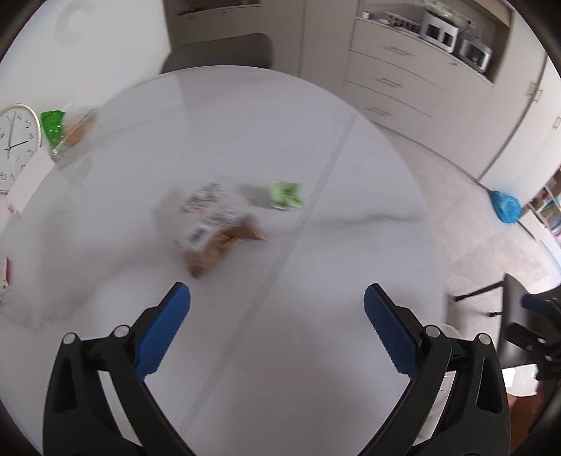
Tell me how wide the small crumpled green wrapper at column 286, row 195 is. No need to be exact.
4cm

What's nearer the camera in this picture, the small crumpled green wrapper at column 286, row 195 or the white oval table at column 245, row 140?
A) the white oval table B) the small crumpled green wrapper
B

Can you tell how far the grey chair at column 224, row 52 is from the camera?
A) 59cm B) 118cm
A

